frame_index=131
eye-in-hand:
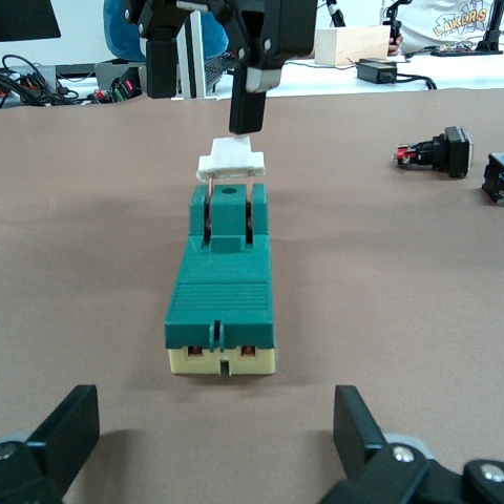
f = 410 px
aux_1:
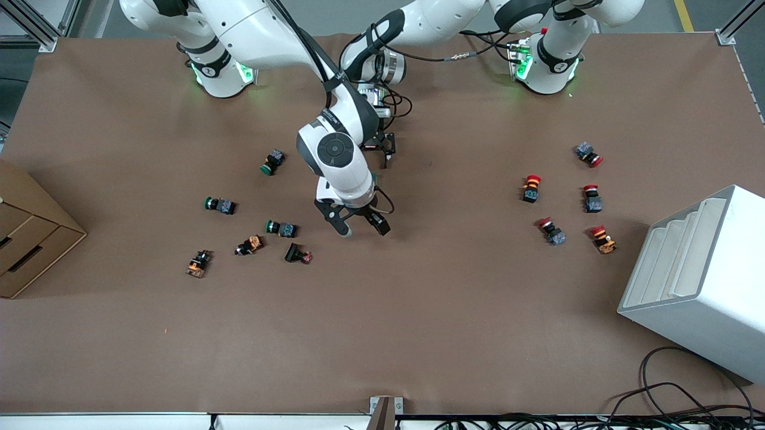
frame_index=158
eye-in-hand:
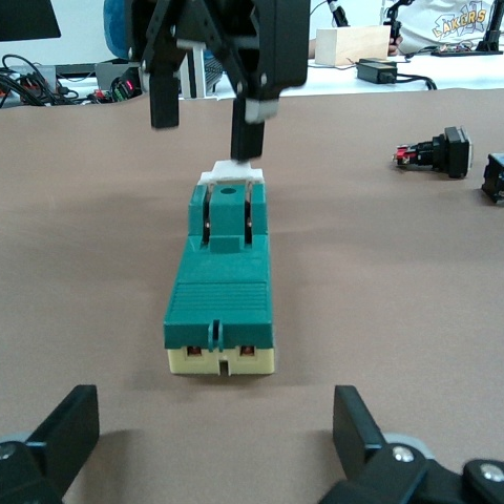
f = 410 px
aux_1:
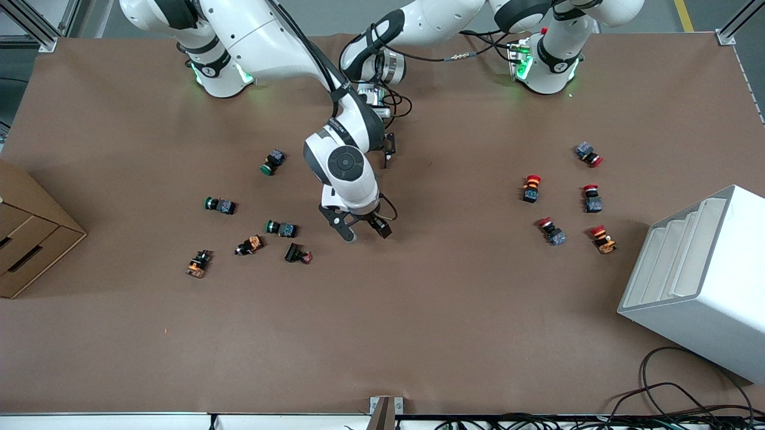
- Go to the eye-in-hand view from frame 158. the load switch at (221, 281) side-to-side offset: 1 millimeter to the right
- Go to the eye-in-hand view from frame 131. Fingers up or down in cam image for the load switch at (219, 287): up
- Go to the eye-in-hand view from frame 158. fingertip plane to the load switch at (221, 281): 21 millimeters
